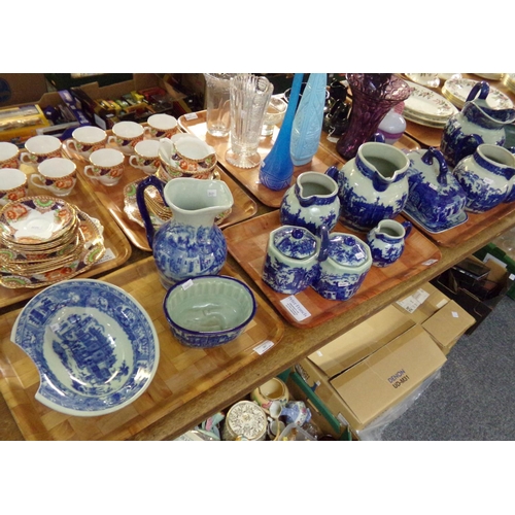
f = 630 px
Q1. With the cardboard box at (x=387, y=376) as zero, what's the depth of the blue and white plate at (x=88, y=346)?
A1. -0.52 m

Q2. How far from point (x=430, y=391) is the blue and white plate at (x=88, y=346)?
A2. 1.19 m

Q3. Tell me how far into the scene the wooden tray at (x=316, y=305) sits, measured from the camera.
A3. 1.24 m

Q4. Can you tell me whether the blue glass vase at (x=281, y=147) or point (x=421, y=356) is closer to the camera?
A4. the blue glass vase at (x=281, y=147)

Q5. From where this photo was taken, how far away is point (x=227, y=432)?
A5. 1.59 m

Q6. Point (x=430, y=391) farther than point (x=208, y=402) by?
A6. 0.84 m

